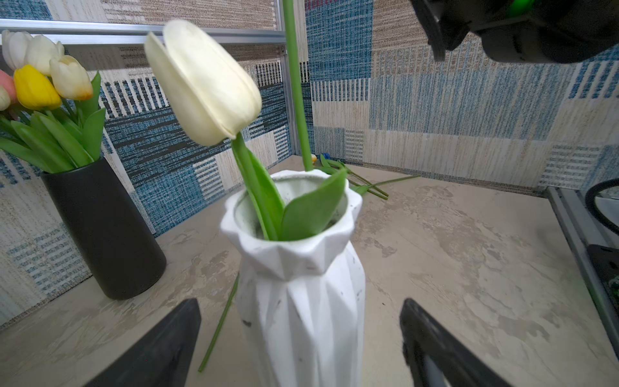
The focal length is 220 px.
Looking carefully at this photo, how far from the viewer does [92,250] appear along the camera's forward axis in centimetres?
32.1

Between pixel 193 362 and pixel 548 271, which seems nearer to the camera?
pixel 193 362

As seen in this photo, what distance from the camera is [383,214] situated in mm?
491

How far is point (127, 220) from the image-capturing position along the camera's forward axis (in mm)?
346

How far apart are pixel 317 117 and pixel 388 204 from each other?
16.76 inches

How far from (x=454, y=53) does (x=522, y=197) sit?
0.344 meters

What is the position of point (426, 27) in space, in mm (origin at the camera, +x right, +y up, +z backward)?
(107, 123, -179)

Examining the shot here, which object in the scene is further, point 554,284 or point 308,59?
point 308,59

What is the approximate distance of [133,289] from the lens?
14.35 inches

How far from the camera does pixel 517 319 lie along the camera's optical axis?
10.97 inches

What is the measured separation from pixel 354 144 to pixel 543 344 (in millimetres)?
604

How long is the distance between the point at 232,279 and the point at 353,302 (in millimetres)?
320

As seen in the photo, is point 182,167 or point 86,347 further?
point 182,167

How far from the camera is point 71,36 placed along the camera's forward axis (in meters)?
0.339

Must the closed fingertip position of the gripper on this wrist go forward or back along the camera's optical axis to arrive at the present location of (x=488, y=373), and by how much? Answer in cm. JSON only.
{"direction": "back", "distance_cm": 3.4}

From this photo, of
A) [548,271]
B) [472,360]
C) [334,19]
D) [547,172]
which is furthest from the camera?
[334,19]

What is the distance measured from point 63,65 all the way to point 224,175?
0.439 m

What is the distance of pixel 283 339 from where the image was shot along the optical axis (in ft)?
0.347

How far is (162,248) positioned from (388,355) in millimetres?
461

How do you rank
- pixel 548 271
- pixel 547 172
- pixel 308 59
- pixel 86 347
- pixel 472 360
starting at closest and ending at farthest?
pixel 472 360 < pixel 86 347 < pixel 548 271 < pixel 547 172 < pixel 308 59

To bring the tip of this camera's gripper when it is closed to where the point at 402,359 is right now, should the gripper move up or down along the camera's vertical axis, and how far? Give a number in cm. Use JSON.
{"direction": "down", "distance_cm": 13.9}

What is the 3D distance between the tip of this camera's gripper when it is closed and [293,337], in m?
0.021

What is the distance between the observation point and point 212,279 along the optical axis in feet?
1.267

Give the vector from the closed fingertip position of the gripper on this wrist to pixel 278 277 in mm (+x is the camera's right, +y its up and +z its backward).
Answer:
(-8, 14, -1)

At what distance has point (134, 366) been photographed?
59 mm

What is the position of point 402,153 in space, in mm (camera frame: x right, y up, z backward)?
(328, 99, -678)

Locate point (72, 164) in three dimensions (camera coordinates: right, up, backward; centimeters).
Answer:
(-30.0, 2.8, -28.9)
